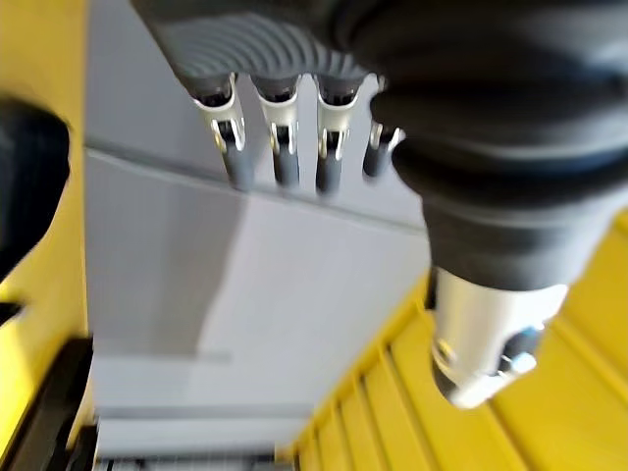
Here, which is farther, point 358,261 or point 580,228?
point 358,261

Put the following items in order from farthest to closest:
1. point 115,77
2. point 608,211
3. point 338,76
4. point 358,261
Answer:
1. point 358,261
2. point 115,77
3. point 338,76
4. point 608,211

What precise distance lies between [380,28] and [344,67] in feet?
0.097

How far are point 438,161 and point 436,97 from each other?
14 millimetres

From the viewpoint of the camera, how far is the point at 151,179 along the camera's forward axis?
2.239 feet

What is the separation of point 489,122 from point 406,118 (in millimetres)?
18

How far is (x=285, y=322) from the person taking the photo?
109.7 cm

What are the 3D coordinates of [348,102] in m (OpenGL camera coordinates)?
(0.014, 0.078, -0.164)

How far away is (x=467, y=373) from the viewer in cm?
11.8

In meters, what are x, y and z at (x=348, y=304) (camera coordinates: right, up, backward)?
(0.096, -0.233, -1.115)

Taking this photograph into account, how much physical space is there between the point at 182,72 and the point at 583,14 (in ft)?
0.298

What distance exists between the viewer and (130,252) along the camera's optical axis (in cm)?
78.2

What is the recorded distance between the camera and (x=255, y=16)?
0.220 ft

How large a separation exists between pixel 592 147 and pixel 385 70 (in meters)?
0.042

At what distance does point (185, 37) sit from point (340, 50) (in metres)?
0.037

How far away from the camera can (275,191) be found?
0.786m

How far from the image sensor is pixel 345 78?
0.094m

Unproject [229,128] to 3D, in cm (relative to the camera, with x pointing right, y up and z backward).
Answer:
(-5.2, 6.4, -16.4)

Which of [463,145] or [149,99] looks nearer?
[463,145]

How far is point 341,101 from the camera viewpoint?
6.14 inches

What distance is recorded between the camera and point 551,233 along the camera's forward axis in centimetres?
7.2

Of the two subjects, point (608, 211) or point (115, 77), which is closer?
point (608, 211)

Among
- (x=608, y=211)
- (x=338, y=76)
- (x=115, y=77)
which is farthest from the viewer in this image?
(x=115, y=77)
